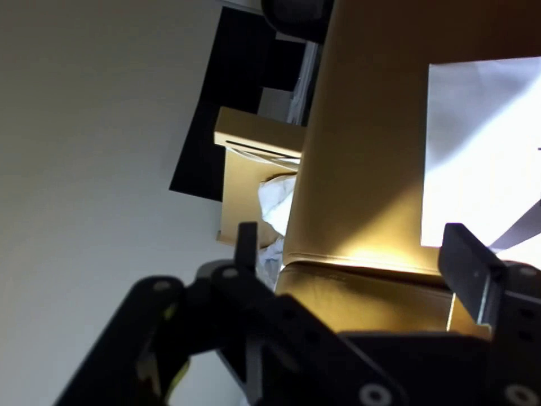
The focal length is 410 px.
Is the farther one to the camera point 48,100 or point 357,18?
point 48,100

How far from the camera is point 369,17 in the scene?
2.022 ft

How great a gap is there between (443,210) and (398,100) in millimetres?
162

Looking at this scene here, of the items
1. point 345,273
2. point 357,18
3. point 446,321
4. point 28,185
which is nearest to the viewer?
point 446,321

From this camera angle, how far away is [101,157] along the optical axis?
2.348 metres

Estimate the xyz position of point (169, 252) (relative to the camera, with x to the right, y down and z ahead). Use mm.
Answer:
(-538, 266, 2208)

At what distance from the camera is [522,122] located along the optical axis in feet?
1.543

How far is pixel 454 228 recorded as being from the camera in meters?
0.153

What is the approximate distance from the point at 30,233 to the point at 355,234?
218.5 cm

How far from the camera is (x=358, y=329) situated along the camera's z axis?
0.491m

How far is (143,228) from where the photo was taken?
2.244 metres

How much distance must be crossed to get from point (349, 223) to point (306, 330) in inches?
17.93

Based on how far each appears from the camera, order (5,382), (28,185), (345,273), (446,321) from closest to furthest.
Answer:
(446,321) < (345,273) < (5,382) < (28,185)

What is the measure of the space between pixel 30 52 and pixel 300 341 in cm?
297.8

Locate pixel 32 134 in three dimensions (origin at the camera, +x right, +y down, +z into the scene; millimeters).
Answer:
(-1352, -389, 2372)

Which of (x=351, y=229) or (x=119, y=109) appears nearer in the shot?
(x=351, y=229)

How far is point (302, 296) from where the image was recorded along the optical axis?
0.529m

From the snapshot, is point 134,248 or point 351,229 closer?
point 351,229

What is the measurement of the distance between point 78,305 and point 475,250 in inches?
90.42

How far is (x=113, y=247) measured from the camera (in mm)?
2209

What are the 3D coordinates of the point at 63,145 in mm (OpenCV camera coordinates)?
(-1169, -324, 2360)

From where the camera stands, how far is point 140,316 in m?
0.101

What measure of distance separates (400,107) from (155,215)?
6.260 ft
